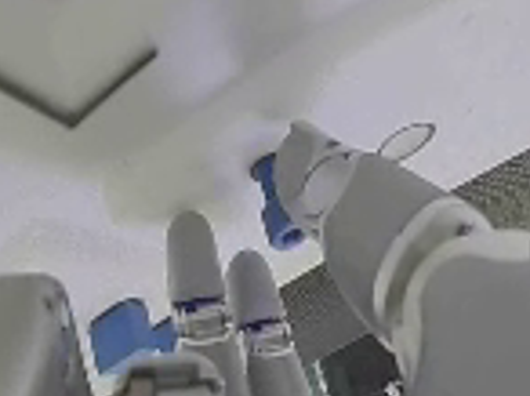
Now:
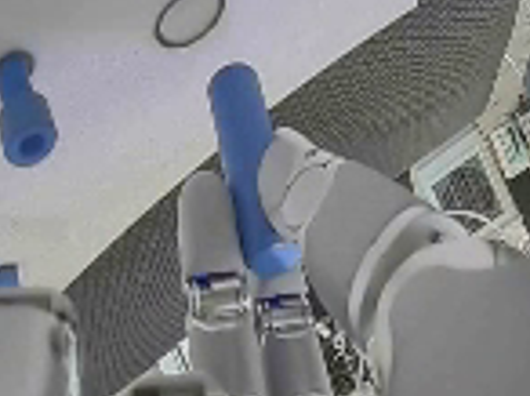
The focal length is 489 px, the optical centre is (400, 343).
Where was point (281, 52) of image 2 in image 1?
[438, 163]
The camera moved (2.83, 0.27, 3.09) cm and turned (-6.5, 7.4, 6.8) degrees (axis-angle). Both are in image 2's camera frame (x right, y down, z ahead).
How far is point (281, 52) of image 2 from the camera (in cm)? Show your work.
Match in image 1: (438, 163)
Lens distortion: too large to triangulate
Depth by eye: about 18.0 cm
